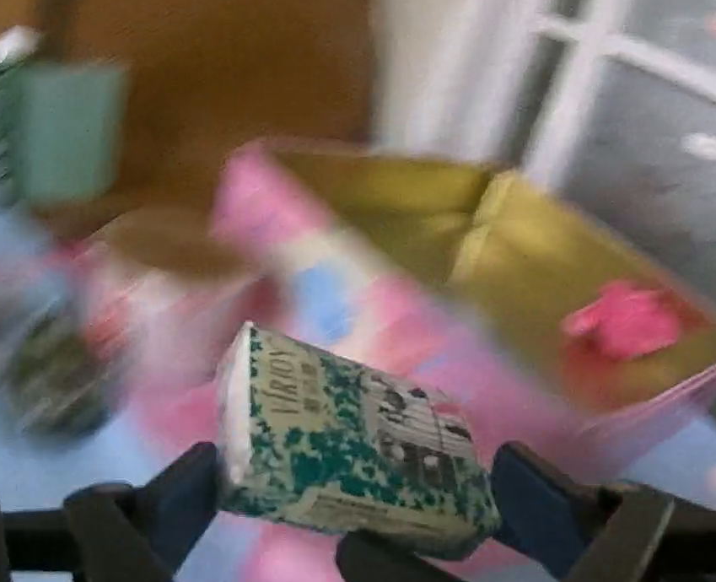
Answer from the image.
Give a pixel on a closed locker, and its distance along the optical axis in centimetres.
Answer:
I can't find the closed locker in this picture.
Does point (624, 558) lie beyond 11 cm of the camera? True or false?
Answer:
False
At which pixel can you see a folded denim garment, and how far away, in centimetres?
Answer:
There isn't a folded denim garment in this view.
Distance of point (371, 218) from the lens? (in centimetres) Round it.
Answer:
55 cm
